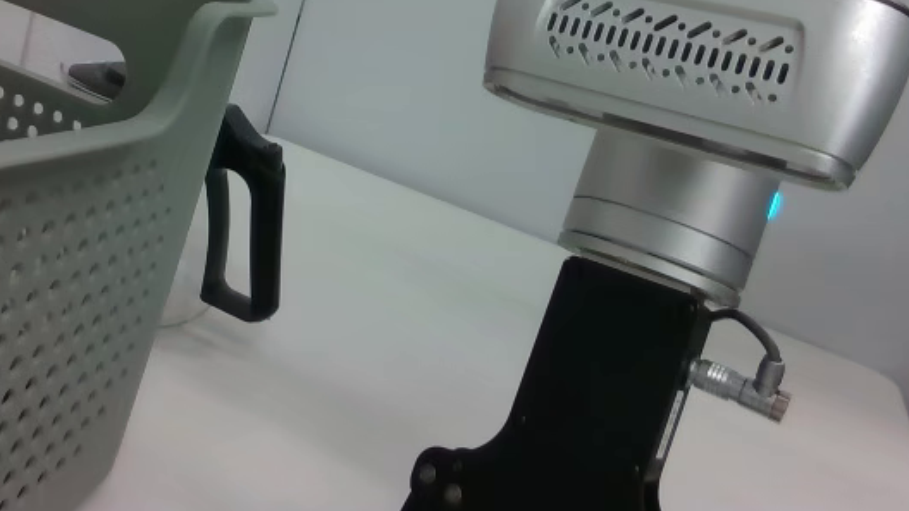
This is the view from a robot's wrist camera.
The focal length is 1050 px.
If you were aiming the camera, would you swing it right or left to put the grey-green storage bin seen at <14, 209> dead centre?
=> Left
To tow the black looped handle closer to the centre of the photo, which side of it should the rope be tied to, left or right?
=> Right
Was the camera aimed too far right to have the black looped handle centred?
=> Yes
